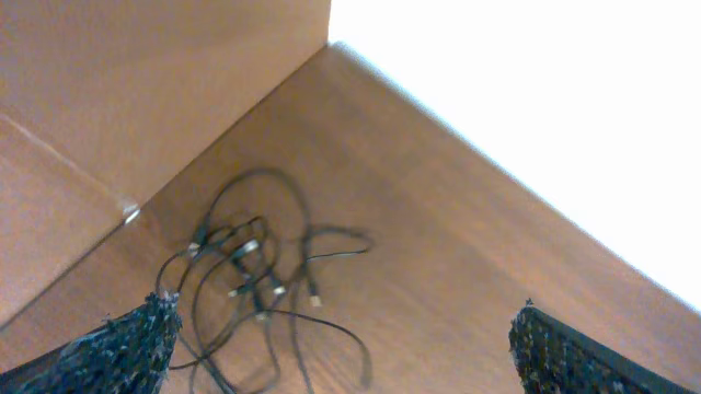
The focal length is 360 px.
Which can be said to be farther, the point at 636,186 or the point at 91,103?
the point at 636,186

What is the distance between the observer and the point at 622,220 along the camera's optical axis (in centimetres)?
50.9

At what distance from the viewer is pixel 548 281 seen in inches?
20.49

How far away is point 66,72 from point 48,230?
187 mm

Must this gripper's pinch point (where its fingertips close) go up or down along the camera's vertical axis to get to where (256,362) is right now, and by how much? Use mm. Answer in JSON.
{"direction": "down", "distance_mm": 166}

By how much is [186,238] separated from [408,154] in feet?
1.115

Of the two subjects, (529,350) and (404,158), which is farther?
(404,158)

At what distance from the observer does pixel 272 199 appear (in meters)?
0.500

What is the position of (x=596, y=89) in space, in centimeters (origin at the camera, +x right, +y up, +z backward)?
(27.8, 12.3, -39.9)

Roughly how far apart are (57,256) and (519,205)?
2.053 feet

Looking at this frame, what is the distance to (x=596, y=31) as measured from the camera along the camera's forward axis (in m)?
0.358

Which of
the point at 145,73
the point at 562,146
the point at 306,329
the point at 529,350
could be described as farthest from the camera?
the point at 562,146

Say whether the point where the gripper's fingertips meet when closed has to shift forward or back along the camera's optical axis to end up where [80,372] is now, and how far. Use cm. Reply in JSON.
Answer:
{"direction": "back", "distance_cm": 3.2}

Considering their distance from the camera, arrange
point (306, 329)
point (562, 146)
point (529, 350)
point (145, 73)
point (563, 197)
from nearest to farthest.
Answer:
point (529, 350), point (145, 73), point (306, 329), point (562, 146), point (563, 197)

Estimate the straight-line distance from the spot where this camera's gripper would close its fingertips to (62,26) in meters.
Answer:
0.306

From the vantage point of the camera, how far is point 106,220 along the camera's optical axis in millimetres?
437

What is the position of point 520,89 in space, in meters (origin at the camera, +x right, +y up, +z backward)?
(0.221, 0.141, -0.461)

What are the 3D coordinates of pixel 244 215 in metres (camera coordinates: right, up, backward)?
(-0.146, -0.024, -0.487)

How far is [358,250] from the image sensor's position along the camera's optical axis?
0.494m

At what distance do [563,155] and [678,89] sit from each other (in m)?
0.155

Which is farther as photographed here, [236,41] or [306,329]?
[306,329]

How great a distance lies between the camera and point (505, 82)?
46.6cm

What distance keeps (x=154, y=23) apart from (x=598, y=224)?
24.94 inches

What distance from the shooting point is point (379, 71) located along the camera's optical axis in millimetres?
600

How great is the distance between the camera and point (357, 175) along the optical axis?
0.532 m

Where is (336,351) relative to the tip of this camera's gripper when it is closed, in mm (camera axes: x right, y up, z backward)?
(-17, -160, -350)

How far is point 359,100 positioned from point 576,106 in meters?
0.304
